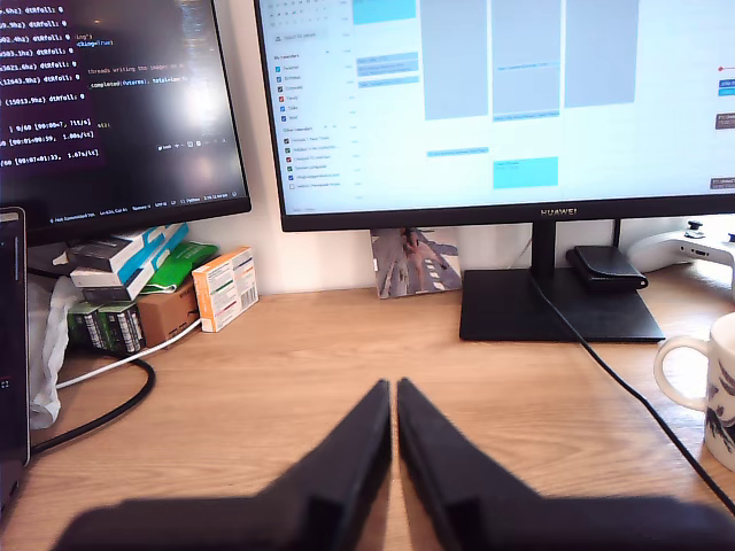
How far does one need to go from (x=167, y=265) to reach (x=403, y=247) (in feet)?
0.924

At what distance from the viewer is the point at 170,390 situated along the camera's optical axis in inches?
19.61

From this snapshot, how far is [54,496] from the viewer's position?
0.376 metres

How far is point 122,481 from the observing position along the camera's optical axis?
1.258 ft

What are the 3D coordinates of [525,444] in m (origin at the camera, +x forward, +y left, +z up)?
(0.369, -0.109, -0.121)

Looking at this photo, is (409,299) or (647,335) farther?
(409,299)

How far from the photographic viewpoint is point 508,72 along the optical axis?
462 millimetres

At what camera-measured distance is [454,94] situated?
47.5 centimetres

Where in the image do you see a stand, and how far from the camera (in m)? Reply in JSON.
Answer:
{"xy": [559, 304], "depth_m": 0.556}

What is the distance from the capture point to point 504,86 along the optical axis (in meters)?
0.466

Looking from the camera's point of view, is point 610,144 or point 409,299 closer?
point 610,144

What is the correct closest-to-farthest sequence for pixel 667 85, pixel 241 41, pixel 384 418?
pixel 384 418 < pixel 667 85 < pixel 241 41

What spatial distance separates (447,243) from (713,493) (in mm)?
386

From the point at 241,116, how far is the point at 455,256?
1.018ft

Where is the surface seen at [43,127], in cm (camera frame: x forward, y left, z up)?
(49.3, 31.0, 13.8)

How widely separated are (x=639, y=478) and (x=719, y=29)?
36.5 centimetres

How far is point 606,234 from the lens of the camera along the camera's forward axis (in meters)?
0.654

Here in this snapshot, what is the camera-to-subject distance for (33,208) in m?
0.504
